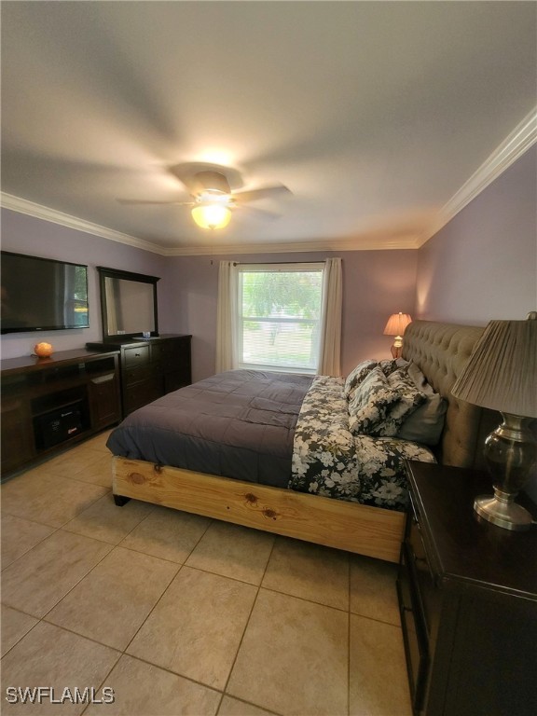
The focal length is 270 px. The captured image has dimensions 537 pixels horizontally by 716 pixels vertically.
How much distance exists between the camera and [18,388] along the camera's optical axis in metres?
2.17

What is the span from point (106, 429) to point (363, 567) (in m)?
2.90

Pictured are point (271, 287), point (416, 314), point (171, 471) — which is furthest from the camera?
point (271, 287)

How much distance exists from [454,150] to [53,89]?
6.72 ft

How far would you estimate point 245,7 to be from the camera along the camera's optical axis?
0.85m

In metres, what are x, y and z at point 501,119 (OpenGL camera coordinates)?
(1.12, 1.14, -1.31)

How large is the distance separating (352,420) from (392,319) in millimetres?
1998

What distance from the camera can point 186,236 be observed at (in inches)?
138

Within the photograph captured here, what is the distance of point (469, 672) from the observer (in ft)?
2.59

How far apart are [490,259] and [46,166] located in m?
2.93

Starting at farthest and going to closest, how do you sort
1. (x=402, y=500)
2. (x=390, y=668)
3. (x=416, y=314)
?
1. (x=416, y=314)
2. (x=402, y=500)
3. (x=390, y=668)

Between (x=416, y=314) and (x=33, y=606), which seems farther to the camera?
(x=416, y=314)

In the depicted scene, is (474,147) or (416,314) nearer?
(474,147)

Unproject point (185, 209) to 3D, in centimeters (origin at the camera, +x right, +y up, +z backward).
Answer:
(-78, 140, -256)

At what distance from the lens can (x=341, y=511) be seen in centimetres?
148

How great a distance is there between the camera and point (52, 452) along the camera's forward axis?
8.22 feet

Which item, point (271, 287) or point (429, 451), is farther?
point (271, 287)

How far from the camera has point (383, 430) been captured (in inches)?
61.8

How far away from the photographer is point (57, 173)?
6.38 feet

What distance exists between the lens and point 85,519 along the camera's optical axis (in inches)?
71.6

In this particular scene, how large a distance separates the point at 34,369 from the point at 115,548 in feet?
5.19

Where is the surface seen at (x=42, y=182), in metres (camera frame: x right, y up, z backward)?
(-1.73, 1.35, -2.09)

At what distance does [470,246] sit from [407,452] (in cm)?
153
